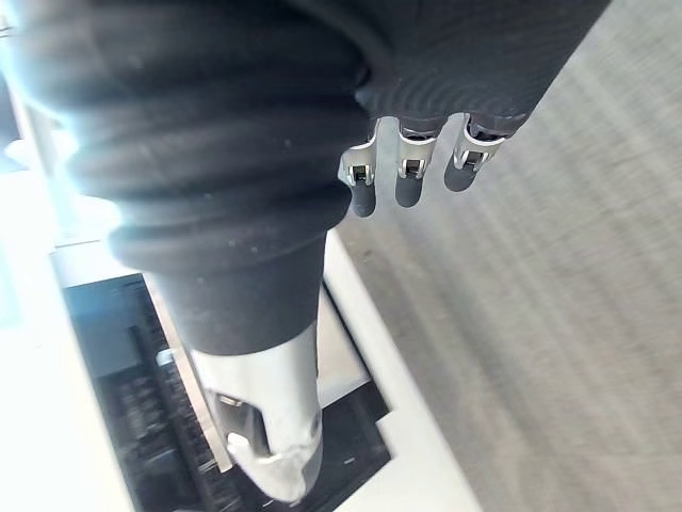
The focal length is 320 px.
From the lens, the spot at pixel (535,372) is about 74.3 centimetres away.
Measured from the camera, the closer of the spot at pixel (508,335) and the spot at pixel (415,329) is the spot at pixel (508,335).
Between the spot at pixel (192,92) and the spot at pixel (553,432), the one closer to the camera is the spot at pixel (192,92).
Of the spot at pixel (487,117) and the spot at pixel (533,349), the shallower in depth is the spot at pixel (487,117).
